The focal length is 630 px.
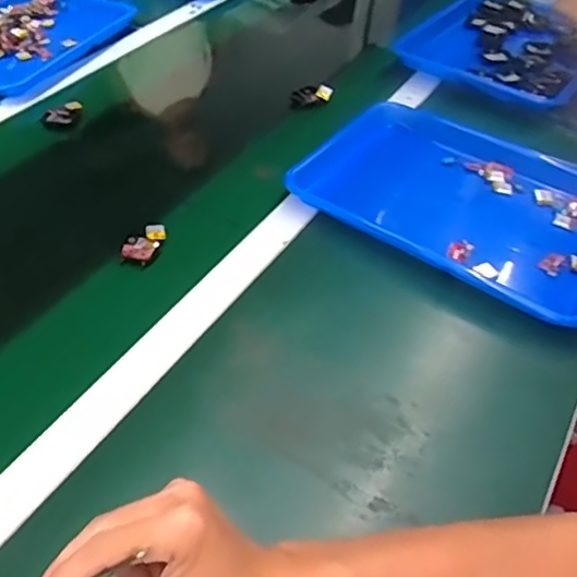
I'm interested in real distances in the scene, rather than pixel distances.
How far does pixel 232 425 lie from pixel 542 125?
2.075 ft

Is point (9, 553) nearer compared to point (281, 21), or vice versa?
point (9, 553)

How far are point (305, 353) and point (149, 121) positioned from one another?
1561 millimetres

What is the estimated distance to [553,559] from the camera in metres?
0.401

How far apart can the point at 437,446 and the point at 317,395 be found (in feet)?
0.325

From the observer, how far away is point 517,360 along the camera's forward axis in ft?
1.941

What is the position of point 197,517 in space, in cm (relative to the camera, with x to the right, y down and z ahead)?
(-5.1, 12.6, 35.0)

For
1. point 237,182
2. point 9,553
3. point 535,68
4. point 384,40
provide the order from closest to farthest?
point 9,553, point 237,182, point 535,68, point 384,40

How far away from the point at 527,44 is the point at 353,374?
695 mm

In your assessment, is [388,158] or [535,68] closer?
[388,158]

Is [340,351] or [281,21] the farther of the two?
[281,21]

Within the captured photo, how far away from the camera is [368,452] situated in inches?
19.77

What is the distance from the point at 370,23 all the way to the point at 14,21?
46.41 inches

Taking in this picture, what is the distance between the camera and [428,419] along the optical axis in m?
0.525

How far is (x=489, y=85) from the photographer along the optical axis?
2.810 feet

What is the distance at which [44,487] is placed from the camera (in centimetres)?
44.9

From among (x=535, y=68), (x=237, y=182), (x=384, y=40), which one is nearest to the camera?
(x=237, y=182)

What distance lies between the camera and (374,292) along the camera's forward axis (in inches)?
24.88

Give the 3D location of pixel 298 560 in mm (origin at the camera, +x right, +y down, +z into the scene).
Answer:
(5, 164, 392)

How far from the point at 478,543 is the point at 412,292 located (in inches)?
10.87

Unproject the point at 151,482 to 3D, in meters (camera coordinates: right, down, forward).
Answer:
(-0.103, 0.145, 0.468)

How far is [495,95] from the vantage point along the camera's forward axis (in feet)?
2.844

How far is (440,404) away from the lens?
53.6 centimetres
